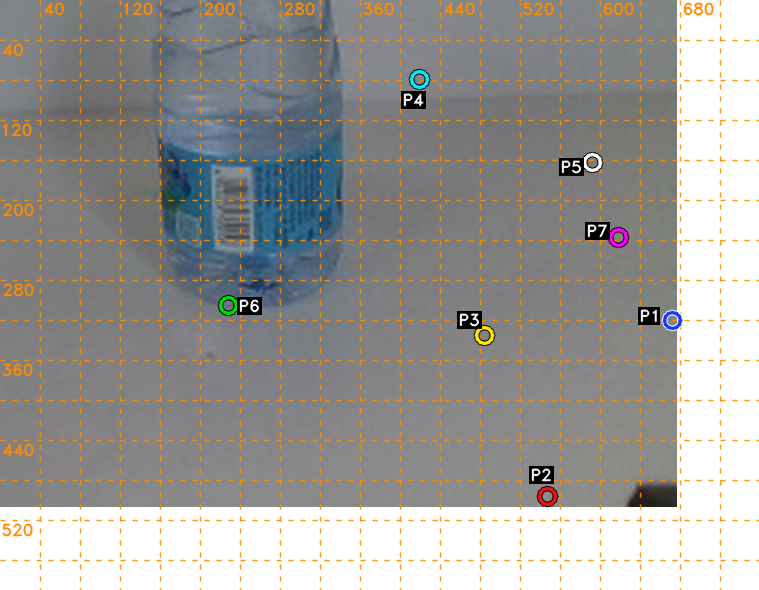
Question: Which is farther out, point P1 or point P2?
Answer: point P1

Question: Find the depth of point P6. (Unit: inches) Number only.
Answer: 19.3

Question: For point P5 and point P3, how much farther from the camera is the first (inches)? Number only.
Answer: 4.9

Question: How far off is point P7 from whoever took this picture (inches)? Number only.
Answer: 21.4

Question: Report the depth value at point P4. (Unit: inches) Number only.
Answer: 25.8

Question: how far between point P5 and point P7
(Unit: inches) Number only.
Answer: 2.7

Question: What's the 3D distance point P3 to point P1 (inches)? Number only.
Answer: 2.6

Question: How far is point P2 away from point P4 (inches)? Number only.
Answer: 11.6

